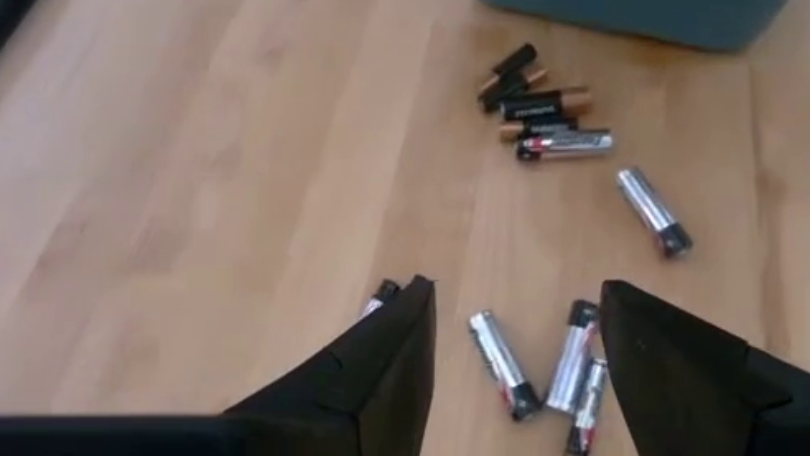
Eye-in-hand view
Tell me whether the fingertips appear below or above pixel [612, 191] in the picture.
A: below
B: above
A

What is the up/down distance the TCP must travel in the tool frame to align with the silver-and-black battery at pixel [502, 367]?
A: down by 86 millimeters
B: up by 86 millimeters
A

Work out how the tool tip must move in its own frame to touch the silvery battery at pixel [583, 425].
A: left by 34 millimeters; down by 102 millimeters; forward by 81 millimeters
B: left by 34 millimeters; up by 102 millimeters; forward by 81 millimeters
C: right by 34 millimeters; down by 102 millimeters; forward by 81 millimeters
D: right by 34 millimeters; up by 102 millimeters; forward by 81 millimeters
C

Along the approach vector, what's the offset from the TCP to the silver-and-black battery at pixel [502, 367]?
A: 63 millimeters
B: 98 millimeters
B

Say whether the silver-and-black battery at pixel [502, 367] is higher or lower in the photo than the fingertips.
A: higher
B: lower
B

